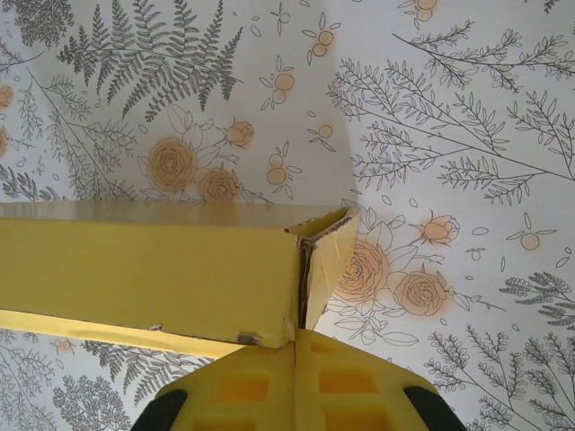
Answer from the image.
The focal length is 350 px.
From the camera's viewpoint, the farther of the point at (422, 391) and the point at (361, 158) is the point at (361, 158).
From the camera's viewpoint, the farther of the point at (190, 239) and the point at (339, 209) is the point at (339, 209).
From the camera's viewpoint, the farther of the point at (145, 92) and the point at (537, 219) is the point at (145, 92).
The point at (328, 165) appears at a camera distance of 22 centimeters.
